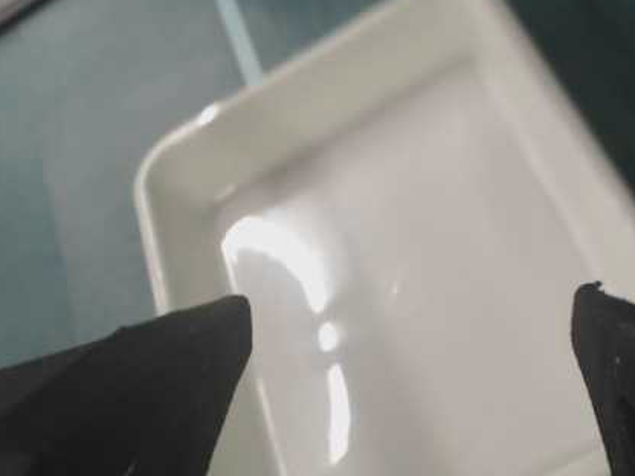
**quick check: the surface at (467,376) or the surface at (380,0) closer to cam?**
The surface at (467,376).

**Give the depth of the surface at (212,211) relative to the camera.**
570 mm.

**From the camera, how far is the surface at (307,321)?**
505 mm.

**Which has the larger depth value, the surface at (480,188) or the surface at (240,17)?**
The surface at (240,17).

**Can you estimate how far the surface at (240,17) is from the surface at (380,0)?**
107 mm.

